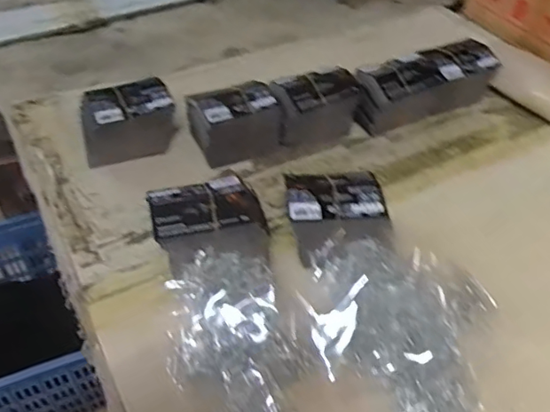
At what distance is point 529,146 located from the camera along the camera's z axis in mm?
737

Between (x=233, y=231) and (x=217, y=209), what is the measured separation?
29 millimetres

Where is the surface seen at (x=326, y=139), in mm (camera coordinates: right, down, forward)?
(67, -86, 721)

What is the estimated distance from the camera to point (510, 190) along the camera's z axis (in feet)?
2.18

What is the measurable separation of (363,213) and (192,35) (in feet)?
1.84

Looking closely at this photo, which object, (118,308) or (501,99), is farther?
(501,99)

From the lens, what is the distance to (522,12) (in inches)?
35.43

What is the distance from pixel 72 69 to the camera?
856 millimetres

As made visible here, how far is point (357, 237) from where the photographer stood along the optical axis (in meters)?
0.54

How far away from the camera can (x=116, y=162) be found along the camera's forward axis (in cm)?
69.2

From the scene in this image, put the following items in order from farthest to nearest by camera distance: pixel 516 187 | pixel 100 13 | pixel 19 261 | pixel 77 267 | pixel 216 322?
pixel 19 261 → pixel 100 13 → pixel 516 187 → pixel 77 267 → pixel 216 322

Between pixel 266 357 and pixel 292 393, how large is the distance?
0.04 m

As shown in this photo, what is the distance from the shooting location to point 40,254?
1.26 meters

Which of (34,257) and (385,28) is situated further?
(34,257)

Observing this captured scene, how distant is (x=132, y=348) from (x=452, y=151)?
0.47 m

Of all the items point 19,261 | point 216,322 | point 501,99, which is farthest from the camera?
point 19,261

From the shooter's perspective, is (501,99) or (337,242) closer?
(337,242)

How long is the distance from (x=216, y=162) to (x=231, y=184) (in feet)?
0.47

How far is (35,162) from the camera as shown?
0.71m

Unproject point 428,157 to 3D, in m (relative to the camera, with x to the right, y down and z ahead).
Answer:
(0.198, -0.062, 0.710)

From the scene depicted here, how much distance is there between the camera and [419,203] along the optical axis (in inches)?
25.19

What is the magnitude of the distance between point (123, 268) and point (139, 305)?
5.0cm

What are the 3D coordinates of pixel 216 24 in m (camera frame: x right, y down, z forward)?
(-0.106, -0.326, 0.993)
